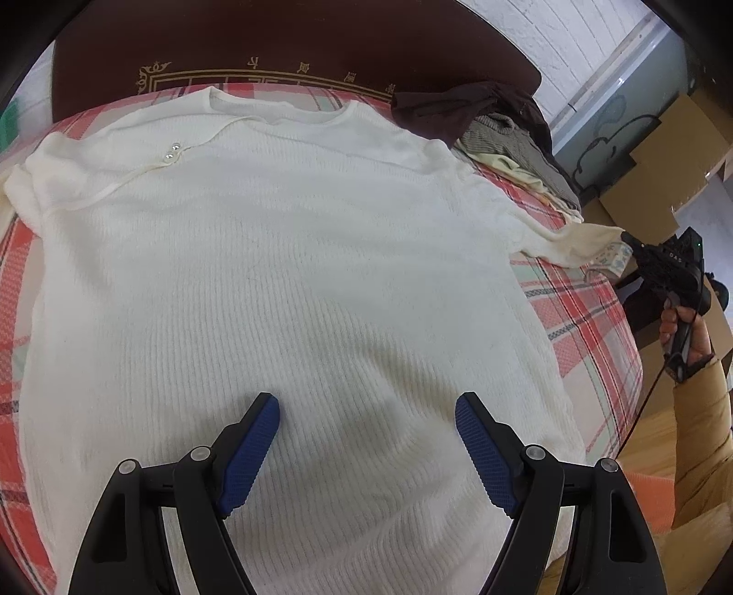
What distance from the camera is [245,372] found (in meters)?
0.125

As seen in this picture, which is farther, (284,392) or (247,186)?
(247,186)

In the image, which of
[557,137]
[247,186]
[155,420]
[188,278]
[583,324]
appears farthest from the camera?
[557,137]

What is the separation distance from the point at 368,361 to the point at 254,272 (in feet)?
0.266

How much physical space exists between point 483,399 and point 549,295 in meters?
0.201

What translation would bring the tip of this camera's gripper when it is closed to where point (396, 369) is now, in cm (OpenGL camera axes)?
(1.7, 0.4, -2.6)

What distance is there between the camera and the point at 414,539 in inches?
4.37

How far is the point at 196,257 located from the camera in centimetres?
13.9

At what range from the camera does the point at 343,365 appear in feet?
0.480

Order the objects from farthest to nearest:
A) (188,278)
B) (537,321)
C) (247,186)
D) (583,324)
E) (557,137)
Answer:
(557,137)
(583,324)
(537,321)
(247,186)
(188,278)

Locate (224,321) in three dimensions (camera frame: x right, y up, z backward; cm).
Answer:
(-7.3, -0.3, -13.2)

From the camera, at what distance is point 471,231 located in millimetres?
268

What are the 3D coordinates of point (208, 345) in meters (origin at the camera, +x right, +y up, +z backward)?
(-0.078, -0.015, -0.123)

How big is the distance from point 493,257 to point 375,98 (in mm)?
346

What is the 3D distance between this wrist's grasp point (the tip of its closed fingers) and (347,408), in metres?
0.017

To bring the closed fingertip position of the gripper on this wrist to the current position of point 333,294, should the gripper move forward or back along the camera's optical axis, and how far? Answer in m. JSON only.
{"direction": "forward", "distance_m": 0.035}

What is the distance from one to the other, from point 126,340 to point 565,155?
3.583ft

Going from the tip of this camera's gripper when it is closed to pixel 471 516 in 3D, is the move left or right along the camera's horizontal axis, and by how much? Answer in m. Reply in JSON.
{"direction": "right", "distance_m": 0.062}

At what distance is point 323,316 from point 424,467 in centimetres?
10.0

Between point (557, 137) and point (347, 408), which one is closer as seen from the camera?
point (347, 408)

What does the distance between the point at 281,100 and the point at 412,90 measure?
10.11 inches

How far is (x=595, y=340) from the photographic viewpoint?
308mm

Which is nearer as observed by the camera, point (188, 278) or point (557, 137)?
point (188, 278)

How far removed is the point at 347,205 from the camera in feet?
0.678

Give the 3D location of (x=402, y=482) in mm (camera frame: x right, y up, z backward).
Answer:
(18, -86, -125)

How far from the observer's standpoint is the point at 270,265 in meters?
0.156

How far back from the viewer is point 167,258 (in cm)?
13.1
